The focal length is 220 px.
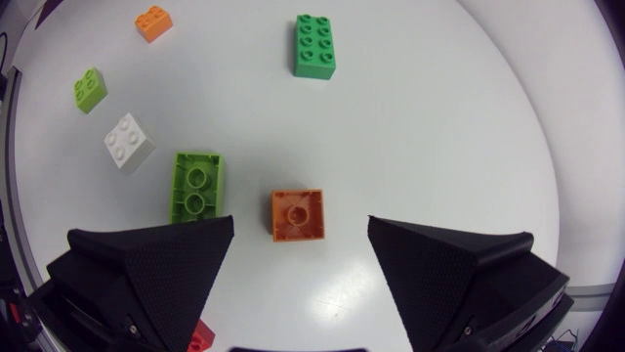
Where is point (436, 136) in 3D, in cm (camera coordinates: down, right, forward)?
(-2.9, 13.3, 19.6)

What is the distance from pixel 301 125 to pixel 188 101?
0.093 m

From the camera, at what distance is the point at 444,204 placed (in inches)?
7.14

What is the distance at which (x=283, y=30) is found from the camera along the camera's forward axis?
18.7cm

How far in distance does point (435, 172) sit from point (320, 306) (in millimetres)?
156

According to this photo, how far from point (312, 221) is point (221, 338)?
119 mm

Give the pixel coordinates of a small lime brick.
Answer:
[90,89]

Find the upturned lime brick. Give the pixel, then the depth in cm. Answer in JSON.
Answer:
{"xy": [197, 184], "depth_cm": 13.4}

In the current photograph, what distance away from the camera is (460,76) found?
232 mm

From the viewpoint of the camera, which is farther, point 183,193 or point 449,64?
point 449,64

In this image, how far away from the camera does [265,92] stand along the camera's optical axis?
0.169 m

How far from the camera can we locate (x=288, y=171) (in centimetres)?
15.9

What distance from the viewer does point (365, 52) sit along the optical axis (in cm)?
20.0

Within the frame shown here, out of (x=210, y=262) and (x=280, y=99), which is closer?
(x=210, y=262)

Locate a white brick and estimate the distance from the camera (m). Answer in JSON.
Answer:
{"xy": [129, 140], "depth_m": 0.121}

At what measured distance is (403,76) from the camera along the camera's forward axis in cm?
20.4

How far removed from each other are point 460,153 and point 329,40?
179mm

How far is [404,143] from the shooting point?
185 mm

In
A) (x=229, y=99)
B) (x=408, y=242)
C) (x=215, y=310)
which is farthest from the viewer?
(x=229, y=99)

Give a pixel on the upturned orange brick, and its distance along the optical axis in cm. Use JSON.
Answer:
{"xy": [297, 210], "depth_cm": 13.5}

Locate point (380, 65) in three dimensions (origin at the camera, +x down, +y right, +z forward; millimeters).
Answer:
(-101, 77, 200)
